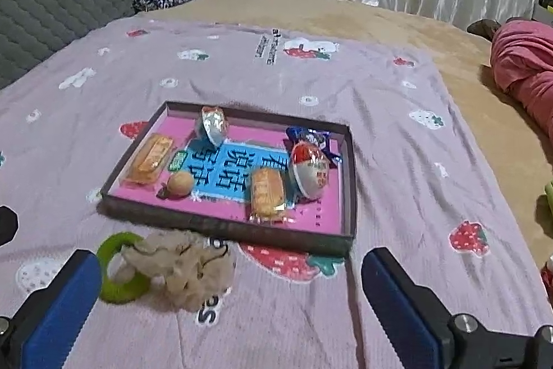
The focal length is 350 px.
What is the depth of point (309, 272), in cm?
35.1
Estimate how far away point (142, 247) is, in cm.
29.5
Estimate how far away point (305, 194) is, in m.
0.420
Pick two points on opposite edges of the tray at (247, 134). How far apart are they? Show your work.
Actual size ≈ 32.0 cm
Opposite edges: (122, 156), (355, 193)
Apparent size = √((355 - 122)² + (193 - 156)²) = 236 px
